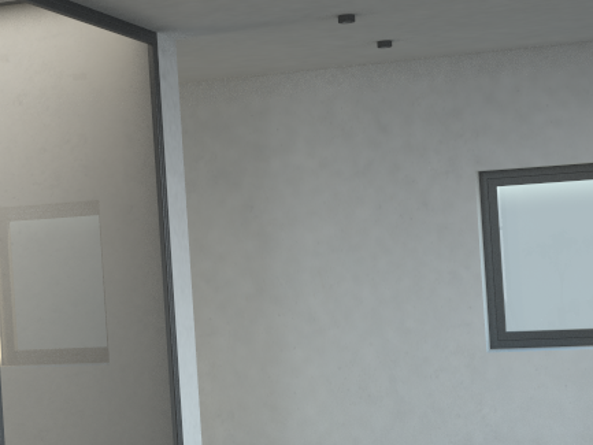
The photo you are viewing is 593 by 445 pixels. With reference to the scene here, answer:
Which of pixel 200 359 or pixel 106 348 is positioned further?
pixel 200 359

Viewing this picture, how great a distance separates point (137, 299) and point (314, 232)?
2407mm

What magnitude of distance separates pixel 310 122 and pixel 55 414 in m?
3.50

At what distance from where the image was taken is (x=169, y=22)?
555 cm

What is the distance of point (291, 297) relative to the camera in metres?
7.67

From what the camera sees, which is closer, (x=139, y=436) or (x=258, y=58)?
(x=139, y=436)

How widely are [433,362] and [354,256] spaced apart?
2.65ft

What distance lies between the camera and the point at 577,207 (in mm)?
7409

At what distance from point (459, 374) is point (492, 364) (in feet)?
0.68

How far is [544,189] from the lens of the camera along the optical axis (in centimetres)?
746

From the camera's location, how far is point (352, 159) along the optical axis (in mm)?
7548

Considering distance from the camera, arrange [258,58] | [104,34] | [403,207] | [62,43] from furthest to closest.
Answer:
[403,207], [258,58], [104,34], [62,43]

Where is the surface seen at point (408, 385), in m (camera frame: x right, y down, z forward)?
(0.69, 1.00, 7.47)

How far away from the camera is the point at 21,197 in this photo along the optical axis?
4394mm

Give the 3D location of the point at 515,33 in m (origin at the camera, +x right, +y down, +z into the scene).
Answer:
(1.19, -1.03, 6.62)

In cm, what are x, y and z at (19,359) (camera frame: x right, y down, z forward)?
(-99, 49, 431)

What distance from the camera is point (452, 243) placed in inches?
291

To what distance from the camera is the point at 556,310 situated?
7447 mm

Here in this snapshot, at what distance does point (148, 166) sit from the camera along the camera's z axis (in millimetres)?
5597

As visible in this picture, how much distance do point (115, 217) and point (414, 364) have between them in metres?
2.86

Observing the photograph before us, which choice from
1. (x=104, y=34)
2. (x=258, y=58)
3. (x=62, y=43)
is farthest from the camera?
(x=258, y=58)

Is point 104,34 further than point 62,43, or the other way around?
point 104,34

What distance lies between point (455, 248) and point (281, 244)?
110 cm
